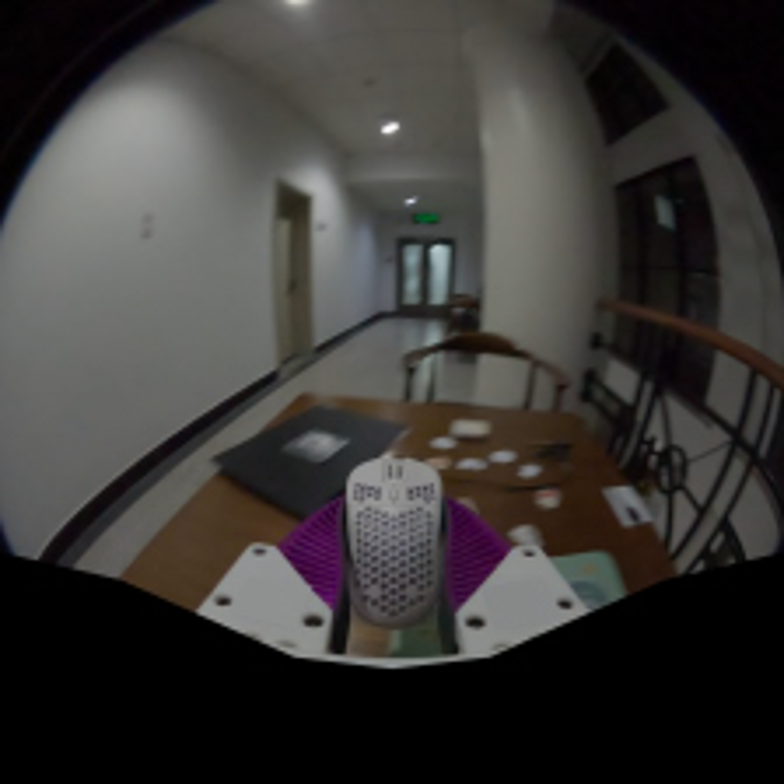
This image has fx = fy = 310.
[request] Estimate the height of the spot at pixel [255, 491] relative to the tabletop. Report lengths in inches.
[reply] 0.0
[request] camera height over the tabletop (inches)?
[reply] 11.7
